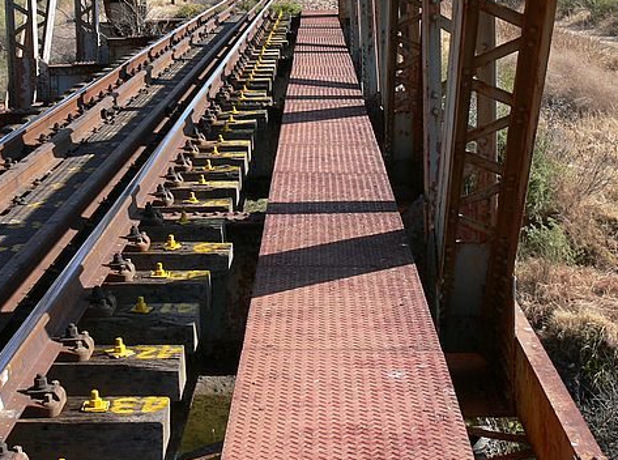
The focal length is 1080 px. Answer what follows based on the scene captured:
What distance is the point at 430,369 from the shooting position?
391 cm

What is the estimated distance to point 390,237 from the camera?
563cm

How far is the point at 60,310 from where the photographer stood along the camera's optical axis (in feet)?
15.1

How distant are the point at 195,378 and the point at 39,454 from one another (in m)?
1.88

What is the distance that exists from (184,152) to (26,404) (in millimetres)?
4607

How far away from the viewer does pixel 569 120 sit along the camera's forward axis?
685 inches

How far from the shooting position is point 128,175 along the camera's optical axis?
880 centimetres

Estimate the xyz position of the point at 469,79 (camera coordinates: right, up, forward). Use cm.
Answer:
(73, 69, 492)

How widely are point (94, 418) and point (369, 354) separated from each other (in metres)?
1.03

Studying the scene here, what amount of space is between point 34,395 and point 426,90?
10.5ft

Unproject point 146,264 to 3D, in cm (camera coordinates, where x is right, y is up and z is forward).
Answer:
(-85, -18, 563)

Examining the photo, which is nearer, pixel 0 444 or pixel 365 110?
pixel 0 444

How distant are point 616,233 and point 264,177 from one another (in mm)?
3807

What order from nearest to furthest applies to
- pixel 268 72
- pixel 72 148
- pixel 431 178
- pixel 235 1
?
pixel 431 178 → pixel 72 148 → pixel 268 72 → pixel 235 1

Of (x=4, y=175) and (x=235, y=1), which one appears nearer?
(x=4, y=175)

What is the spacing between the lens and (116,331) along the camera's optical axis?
4718 mm

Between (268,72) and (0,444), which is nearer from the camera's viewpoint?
(0,444)

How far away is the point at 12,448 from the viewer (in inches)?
145

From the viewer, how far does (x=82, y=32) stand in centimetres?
1974

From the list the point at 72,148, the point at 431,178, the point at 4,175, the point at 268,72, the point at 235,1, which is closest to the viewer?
the point at 431,178

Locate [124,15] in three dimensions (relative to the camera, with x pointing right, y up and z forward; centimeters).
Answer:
(-373, 436, 2144)

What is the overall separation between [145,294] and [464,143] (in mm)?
1670

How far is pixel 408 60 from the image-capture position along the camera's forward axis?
8479 mm
